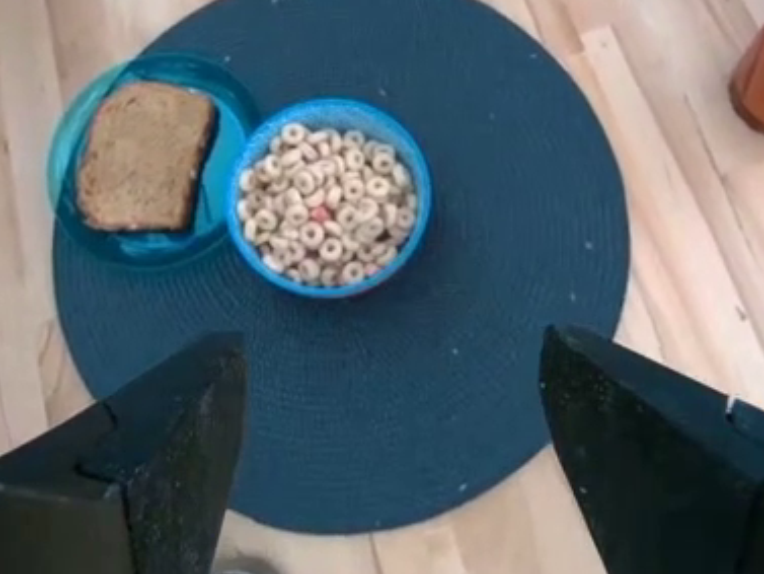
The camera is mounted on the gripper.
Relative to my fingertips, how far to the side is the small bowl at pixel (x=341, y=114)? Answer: 1.0 centimeters left.
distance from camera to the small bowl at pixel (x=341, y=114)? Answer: 40.2 centimeters.
